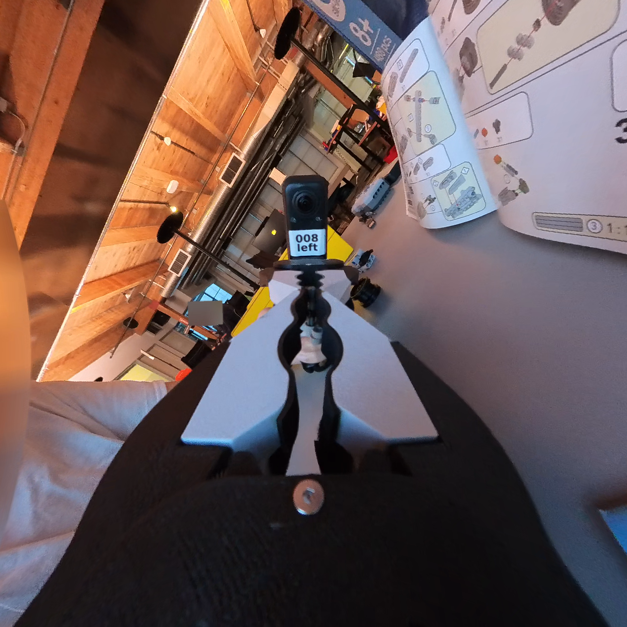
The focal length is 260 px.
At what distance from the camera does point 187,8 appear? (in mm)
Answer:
2128 mm
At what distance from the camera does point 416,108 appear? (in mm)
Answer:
181 mm
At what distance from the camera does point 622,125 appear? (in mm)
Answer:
83 mm
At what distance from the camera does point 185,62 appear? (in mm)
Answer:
3800 mm
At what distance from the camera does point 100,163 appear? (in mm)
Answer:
2509 mm
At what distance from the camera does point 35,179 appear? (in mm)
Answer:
2467 mm
